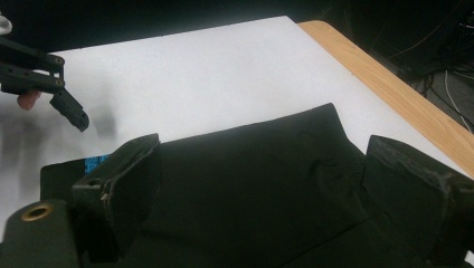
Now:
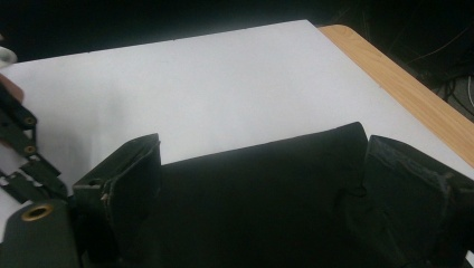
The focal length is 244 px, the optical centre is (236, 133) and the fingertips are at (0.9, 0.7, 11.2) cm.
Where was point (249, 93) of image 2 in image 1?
[233, 82]
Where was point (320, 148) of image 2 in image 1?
[297, 126]
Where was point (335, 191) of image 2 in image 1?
[312, 163]
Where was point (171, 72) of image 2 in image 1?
[160, 65]
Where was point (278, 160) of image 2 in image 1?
[260, 138]
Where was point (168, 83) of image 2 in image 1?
[157, 75]
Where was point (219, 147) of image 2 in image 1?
[207, 129]
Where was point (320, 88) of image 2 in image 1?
[297, 76]
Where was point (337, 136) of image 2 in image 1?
[312, 116]
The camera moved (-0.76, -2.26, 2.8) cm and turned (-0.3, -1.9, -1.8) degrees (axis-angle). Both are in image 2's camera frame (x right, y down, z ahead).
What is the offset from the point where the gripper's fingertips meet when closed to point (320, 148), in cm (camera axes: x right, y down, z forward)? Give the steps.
Match in image 1: (297, 126)
Lens distortion: small
Corrected for the turn = (297, 126) rotated by (0.3, 1.9, 1.8) degrees = (306, 127)
Disparity in y = 127 - 148 = -21 px
Pixels from centre = 127 - 133 = -6 px
Depth = (focal length * move down - pixels from centre * move ahead) / disparity = (244 * (-2.26) - (-6) * 2.8) / (-21) = (-551.44 - (-16.8)) / (-21) = -534.64 / (-21) = 25.5 cm
Right of the camera = (x - centre x) * depth / focal length = (320 - 236) * 25.5 / 244 = 8.8 cm
Down from the camera = (y - centre y) * depth / focal length = (148 - 133) * 25.5 / 244 = 1.6 cm
From the fingertips = (right, down, depth) - fingertips = (8.8, 1.6, 25.5) - (0.9, 0.7, 11.2) = (7.9, 0.9, 14.3) cm
If I closed now, would that point be between the fingertips? no
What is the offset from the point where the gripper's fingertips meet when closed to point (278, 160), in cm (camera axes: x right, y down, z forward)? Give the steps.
Match in image 1: (260, 138)
Lens distortion: small
Corrected for the turn = (260, 138) rotated by (0.3, 1.9, 1.8) degrees = (268, 138)
Disparity in y = 138 - 160 = -22 px
Pixels from centre = 138 - 133 = 5 px
Depth = (focal length * move down - pixels from centre * move ahead) / disparity = (244 * (-2.26) - 5 * 2.8) / (-22) = (-551.44 - 14) / (-22) = -565.44 / (-22) = 25.7 cm
Right of the camera = (x - centre x) * depth / focal length = (278 - 236) * 25.7 / 244 = 4.4 cm
Down from the camera = (y - centre y) * depth / focal length = (160 - 133) * 25.7 / 244 = 2.8 cm
From the fingertips = (right, down, depth) - fingertips = (4.4, 2.8, 25.7) - (0.9, 0.7, 11.2) = (3.5, 2.1, 14.5) cm
If I closed now, would that point be between the fingertips? no
